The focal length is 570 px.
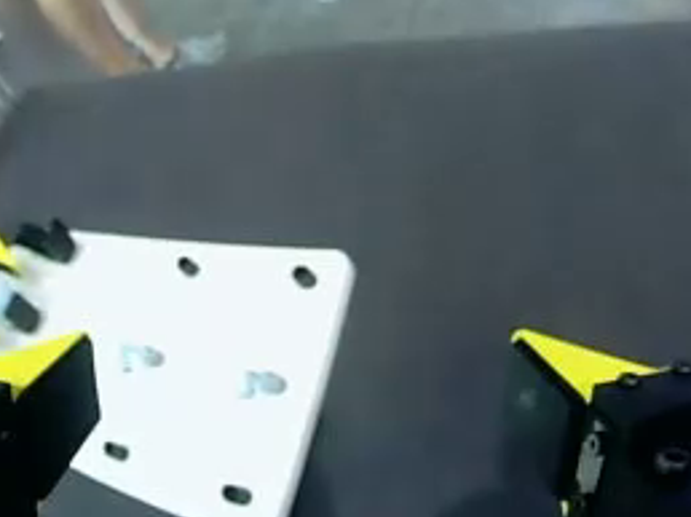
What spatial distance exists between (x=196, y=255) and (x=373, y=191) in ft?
0.381

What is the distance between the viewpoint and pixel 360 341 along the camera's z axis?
0.285 meters

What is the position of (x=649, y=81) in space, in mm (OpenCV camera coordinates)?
(183, -97, 291)

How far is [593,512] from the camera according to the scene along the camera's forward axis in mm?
77

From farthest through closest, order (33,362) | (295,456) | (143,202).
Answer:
1. (143,202)
2. (295,456)
3. (33,362)

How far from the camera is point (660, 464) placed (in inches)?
2.51

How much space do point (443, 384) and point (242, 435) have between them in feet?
0.332

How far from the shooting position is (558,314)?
0.833 ft

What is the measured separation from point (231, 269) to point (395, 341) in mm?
111

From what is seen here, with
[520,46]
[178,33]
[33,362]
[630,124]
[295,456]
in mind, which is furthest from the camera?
[178,33]

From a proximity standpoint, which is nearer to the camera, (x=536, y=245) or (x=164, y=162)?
(x=536, y=245)

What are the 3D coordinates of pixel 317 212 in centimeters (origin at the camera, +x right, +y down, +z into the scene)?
(-1.7, -2.7, 33.7)

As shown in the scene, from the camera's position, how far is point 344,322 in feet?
0.966

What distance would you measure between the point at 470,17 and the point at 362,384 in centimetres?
146.0

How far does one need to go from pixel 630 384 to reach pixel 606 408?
1.1 cm

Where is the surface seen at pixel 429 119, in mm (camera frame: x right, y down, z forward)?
(53, -86, 343)

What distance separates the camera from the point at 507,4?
57.33 inches

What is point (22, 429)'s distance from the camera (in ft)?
0.246

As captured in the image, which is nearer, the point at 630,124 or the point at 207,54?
the point at 630,124

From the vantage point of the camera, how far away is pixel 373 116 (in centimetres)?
36.1

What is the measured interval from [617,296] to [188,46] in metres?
1.949

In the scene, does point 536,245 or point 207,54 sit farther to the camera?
point 207,54

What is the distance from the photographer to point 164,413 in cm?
29.5
